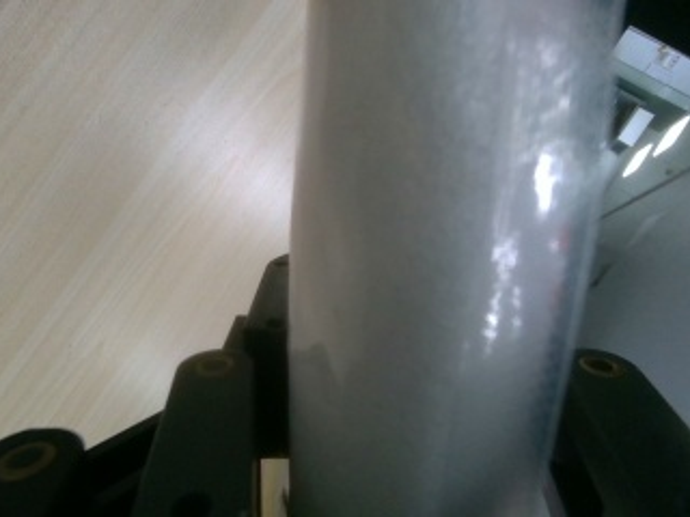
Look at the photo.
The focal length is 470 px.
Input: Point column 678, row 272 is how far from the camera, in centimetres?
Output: 266.9 cm
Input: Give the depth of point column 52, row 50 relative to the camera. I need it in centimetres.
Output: 16.4 cm
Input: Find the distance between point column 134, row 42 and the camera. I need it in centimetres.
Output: 19.3 cm
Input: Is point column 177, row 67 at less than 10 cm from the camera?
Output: no
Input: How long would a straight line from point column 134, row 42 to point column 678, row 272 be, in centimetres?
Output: 316.9 cm
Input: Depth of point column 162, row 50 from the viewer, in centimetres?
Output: 20.9 cm
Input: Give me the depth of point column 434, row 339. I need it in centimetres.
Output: 6.0 cm
